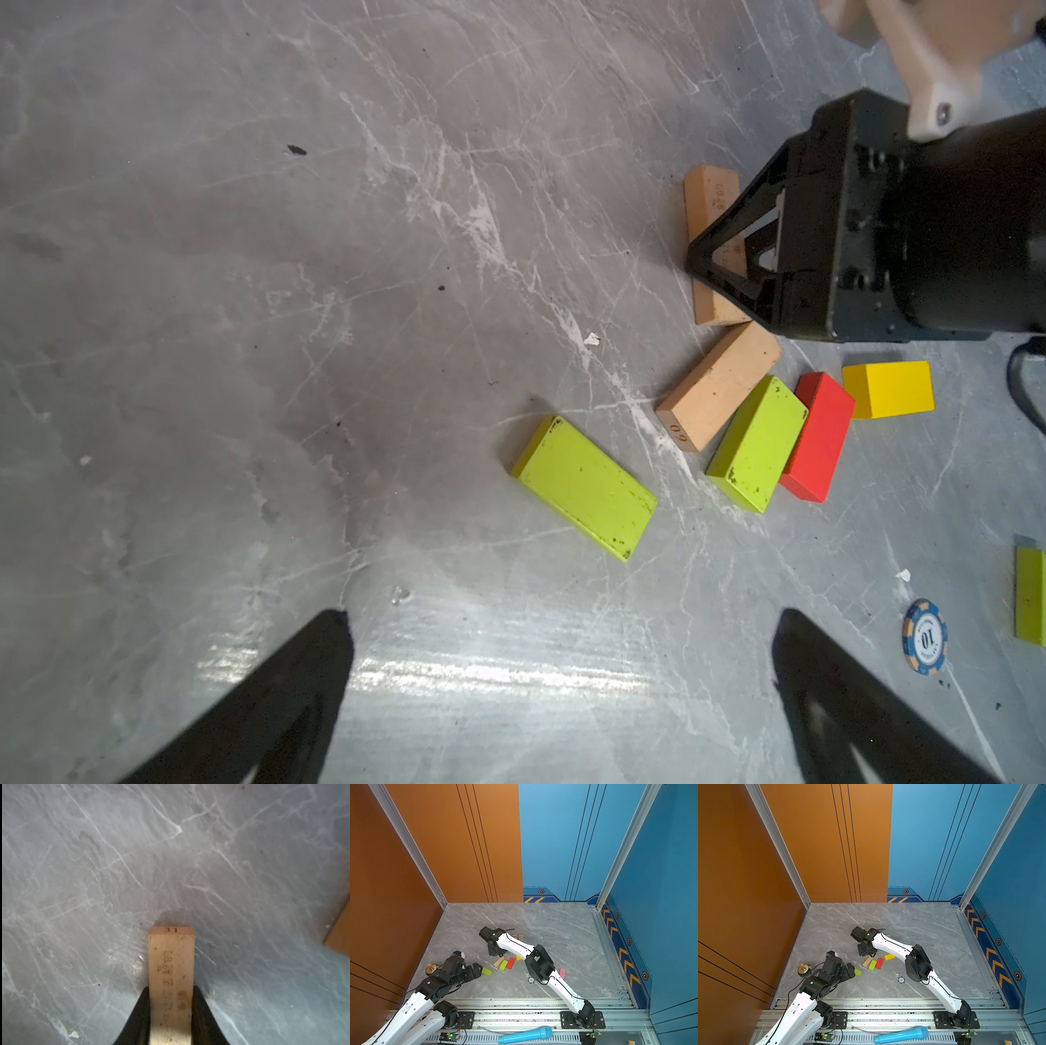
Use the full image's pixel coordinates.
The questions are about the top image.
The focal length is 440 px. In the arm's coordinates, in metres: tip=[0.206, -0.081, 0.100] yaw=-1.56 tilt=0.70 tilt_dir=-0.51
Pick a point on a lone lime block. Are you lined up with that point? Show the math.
Lone lime block: pixel (585, 485)
Going straight down, the gripper lands at: (471, 546)
Gap right in the image ~ 0.043 m
Gap up in the image ~ 0.022 m
Image right, in the arm's axes = (cos(yaw), sin(yaw)) = (cos(-1.56), sin(-1.56)) = (0.011, -1.000)
Image up, in the arm's axes = (-sin(yaw), cos(yaw)) = (1.000, 0.011)
Move = gap right * image right + gap up * image up = 0.043 * (0.011, -1.000) + 0.022 * (1.000, 0.011) = (0.022, -0.043) m
Target = tip + move = (0.206, -0.081) + (0.022, -0.043) = (0.228, -0.124) m
Length of the move = sqrt(0.022**2 + (-0.043)**2) = 0.048 m
Lined up (within 0.02 m)? 0.048 >= 0.02, so no
